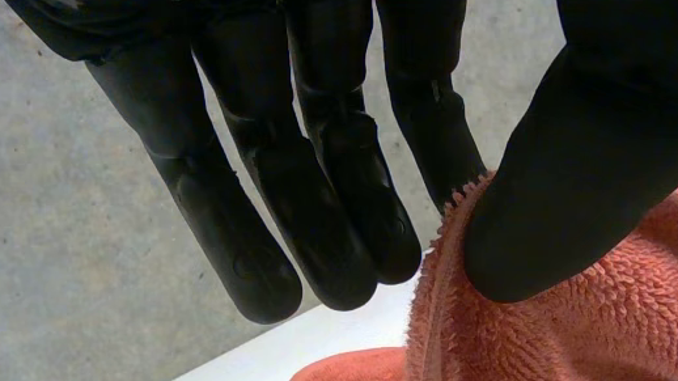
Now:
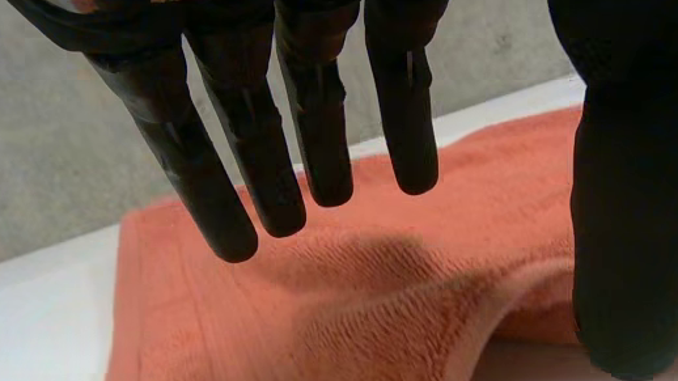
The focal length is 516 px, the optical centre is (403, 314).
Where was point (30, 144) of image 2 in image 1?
[43, 341]
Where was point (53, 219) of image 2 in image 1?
out of view
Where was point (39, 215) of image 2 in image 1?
out of view
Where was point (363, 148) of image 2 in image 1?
hidden
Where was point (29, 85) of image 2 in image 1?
[41, 287]
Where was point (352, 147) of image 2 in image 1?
hidden
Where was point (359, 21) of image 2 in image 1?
hidden
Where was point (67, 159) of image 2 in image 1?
[79, 348]
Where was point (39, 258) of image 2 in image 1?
out of view
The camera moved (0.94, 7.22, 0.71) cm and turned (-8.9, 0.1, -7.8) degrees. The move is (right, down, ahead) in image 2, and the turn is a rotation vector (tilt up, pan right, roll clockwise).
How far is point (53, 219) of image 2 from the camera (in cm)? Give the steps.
Same point in image 1: out of view, so can't triangulate
Estimated depth ≈ 58.7 cm
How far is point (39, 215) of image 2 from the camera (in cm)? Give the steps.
Same point in image 1: out of view, so can't triangulate
Estimated depth ≈ 58.1 cm
